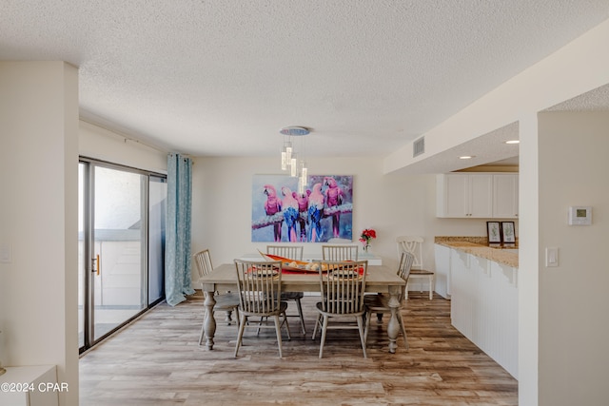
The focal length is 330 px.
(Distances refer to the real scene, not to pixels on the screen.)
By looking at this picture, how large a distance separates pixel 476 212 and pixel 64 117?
219 inches

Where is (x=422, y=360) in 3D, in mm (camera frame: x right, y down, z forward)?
(1128, 1516, 3184)

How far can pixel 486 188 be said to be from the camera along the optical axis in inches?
215

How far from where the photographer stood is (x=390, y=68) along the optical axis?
2.10m

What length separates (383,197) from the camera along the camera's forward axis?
586cm

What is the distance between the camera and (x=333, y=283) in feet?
10.5

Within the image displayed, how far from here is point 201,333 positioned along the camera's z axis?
358 cm

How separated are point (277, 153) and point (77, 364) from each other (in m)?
3.85

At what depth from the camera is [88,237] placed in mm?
3424

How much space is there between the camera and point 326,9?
1478mm

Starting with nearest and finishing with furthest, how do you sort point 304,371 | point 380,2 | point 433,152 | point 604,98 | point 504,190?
point 380,2, point 604,98, point 304,371, point 433,152, point 504,190

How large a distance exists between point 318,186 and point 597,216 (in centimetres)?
409

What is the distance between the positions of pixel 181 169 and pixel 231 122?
7.02ft

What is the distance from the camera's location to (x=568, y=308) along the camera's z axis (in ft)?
6.62

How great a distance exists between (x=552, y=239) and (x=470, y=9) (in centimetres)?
143

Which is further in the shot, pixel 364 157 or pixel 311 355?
pixel 364 157

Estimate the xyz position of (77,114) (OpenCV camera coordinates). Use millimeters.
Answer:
(-1488, -580, 2176)

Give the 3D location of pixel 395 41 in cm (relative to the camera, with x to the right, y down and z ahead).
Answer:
(48, -85, 175)

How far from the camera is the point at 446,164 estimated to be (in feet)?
14.2

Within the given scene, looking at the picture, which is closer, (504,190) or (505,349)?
(505,349)

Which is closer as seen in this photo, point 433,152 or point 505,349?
point 505,349

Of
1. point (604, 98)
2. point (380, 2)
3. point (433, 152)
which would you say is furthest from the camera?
point (433, 152)

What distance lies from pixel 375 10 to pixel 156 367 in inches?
130
